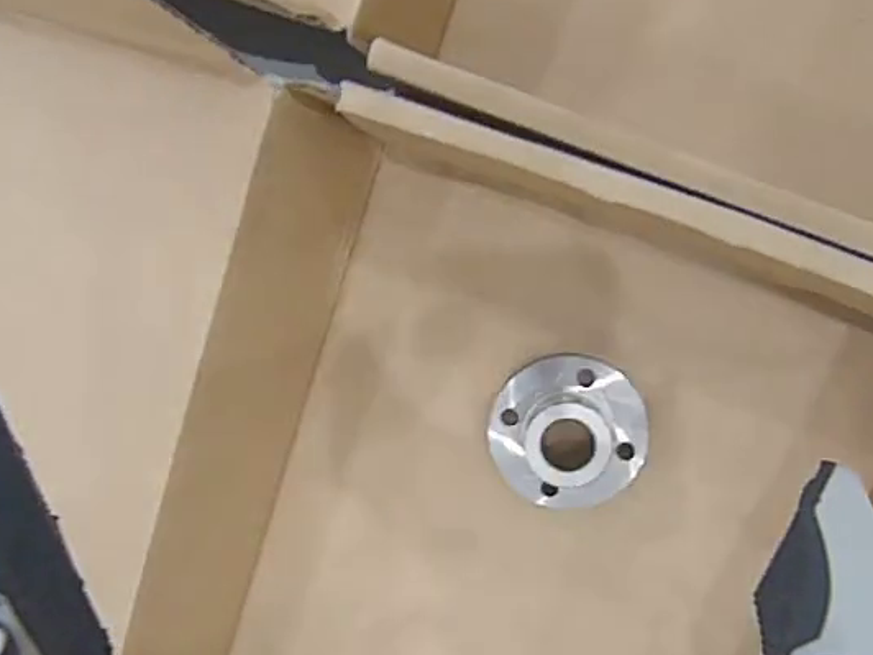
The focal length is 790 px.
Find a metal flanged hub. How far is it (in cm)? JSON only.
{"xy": [566, 427], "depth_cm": 28.3}
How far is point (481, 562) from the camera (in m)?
0.303
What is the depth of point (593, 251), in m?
0.268
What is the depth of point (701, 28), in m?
0.248
